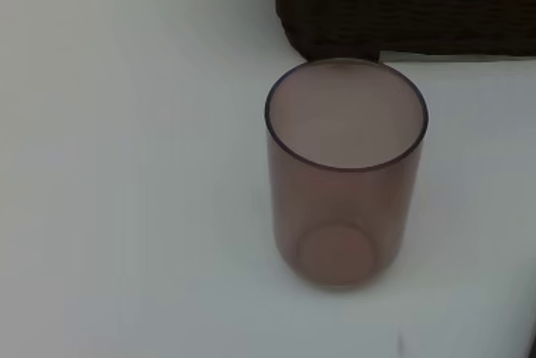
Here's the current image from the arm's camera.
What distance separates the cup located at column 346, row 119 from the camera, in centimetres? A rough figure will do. 41 centimetres
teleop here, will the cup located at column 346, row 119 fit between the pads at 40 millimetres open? No
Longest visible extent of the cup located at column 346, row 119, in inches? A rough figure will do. 4 inches
